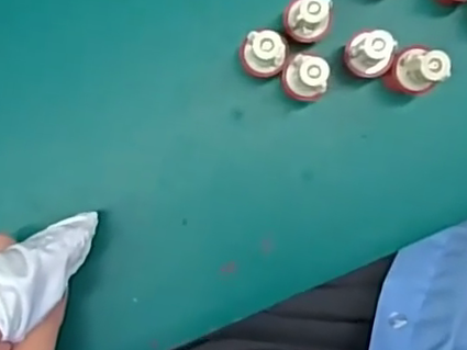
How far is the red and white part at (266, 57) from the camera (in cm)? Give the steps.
Endpoints: (265, 28), (265, 78)
Real size ~ 2.5 cm
Size in pixels = 78 - 28 = 50 px
Focal length ~ 690 px
Depth = focal length * real size / size in pixels = 690 * 2.5 / 50 = 34.5 cm
